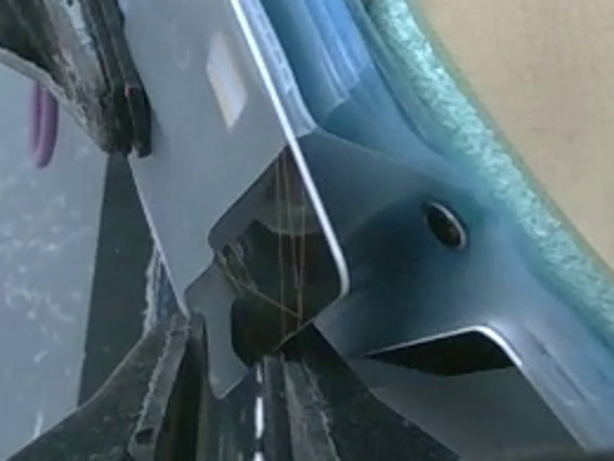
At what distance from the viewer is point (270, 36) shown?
0.103 m

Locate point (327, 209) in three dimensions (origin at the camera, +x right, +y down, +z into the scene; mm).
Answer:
(2, -2, 110)

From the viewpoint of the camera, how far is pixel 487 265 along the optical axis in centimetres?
10.6

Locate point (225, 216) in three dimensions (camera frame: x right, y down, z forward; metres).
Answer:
(-0.010, -0.002, 0.129)

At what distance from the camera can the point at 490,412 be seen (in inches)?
4.49

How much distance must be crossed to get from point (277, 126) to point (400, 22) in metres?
0.016

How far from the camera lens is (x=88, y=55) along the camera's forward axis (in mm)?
151

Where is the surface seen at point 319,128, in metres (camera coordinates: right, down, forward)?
(0.001, -0.010, 0.104)

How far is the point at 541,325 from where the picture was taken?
103mm

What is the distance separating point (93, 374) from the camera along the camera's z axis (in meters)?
0.425

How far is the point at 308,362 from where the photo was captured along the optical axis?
0.383 ft

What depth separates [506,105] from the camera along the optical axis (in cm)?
30.4

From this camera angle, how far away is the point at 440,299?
0.113 metres
